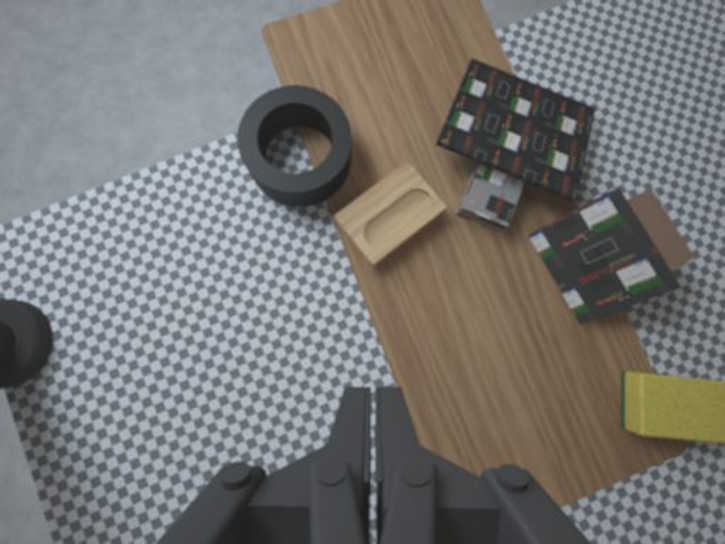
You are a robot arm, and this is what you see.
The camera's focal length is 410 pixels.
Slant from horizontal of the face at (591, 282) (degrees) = 42
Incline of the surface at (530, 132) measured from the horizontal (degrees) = 15
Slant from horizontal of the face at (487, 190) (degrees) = 0
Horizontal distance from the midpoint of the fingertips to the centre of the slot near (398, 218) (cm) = 15
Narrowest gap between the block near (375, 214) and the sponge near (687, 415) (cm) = 25
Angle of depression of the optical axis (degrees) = 81
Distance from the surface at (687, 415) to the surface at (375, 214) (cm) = 37
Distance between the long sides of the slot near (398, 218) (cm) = 3
